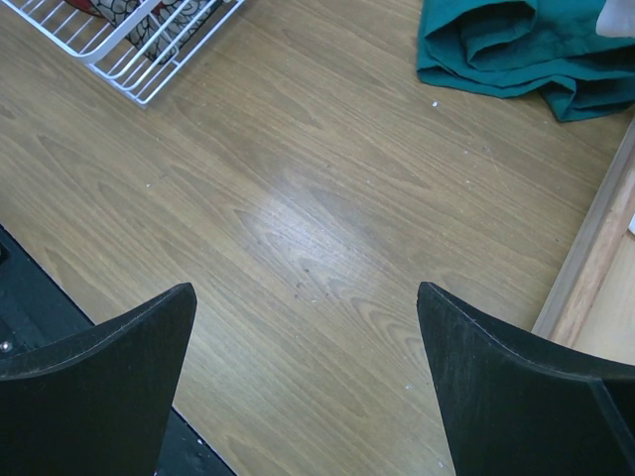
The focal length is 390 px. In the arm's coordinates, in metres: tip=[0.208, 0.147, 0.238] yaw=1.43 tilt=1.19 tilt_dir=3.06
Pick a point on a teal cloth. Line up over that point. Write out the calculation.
Teal cloth: at (499, 49)
Going straight down, the gripper lands at: (349, 336)
Gap right in the picture ≈ 0.170 m
Gap up in the picture ≈ 0.286 m
Picture right, in the arm's axes = (cos(yaw), sin(yaw)) = (cos(1.43), sin(1.43)) = (0.140, 0.990)
Picture up, in the arm's axes = (-sin(yaw), cos(yaw)) = (-0.990, 0.140)
Move = gap right × picture right + gap up × picture up = 0.170 × (0.140, 0.990) + 0.286 × (-0.990, 0.140) = (-0.259, 0.208) m
Target = tip + move = (0.208, 0.147) + (-0.259, 0.208) = (-0.051, 0.355) m
Length of the move = √((-0.259)² + 0.208²) = 0.332 m
Already lined up (within 0.02 m)? 0.332 ≥ 0.02, so no
